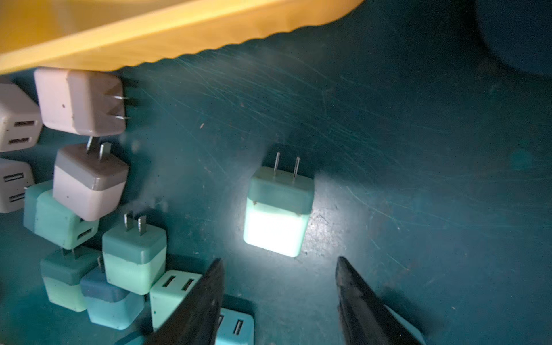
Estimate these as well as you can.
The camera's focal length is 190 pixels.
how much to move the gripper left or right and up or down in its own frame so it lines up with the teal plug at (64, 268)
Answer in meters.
Shift 0.190 meters left and 0.065 meters down.
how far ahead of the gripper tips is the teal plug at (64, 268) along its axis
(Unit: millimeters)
50 millimeters along the approach axis.
